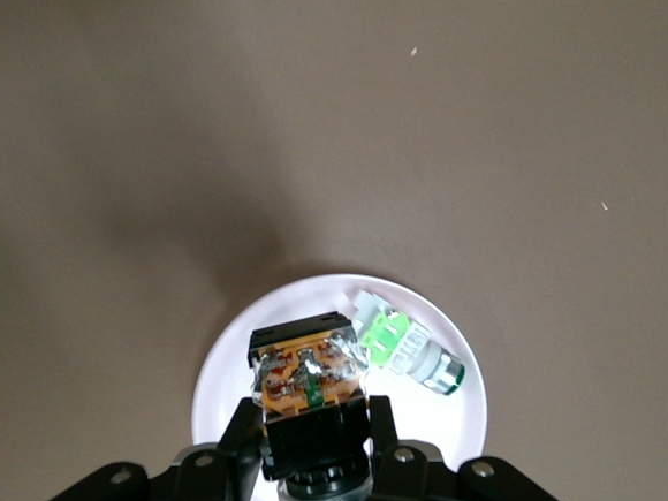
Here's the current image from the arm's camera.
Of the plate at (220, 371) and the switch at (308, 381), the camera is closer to the switch.
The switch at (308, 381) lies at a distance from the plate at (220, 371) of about 6.3 inches.
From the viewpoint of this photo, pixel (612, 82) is 11.7 inches away.
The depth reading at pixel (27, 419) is 11.1 inches.
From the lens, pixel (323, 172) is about 11.3 inches away.
